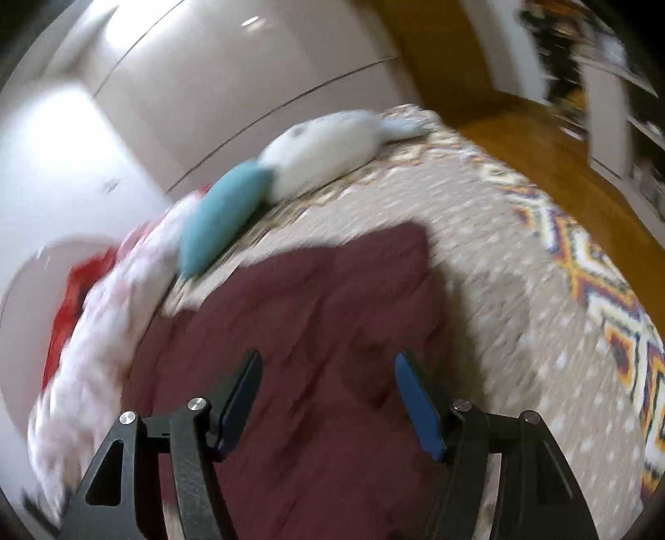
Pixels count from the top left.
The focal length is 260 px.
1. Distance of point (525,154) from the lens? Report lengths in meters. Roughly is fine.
1.10 m
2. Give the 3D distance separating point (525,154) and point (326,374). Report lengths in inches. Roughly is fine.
71 in
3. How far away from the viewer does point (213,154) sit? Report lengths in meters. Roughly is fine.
1.67 m
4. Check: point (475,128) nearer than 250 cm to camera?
yes
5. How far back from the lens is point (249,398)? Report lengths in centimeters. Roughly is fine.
10 cm
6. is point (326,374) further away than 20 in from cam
no
